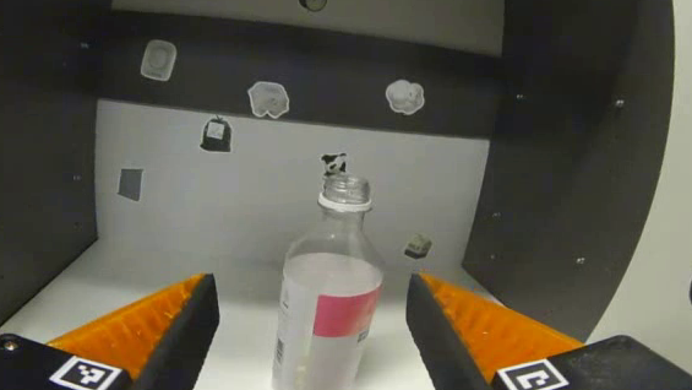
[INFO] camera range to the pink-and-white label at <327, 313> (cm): 20.9
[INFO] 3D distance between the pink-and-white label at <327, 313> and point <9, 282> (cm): 26.2
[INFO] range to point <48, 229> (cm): 30.2
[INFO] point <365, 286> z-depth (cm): 21.1
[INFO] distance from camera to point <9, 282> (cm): 22.8
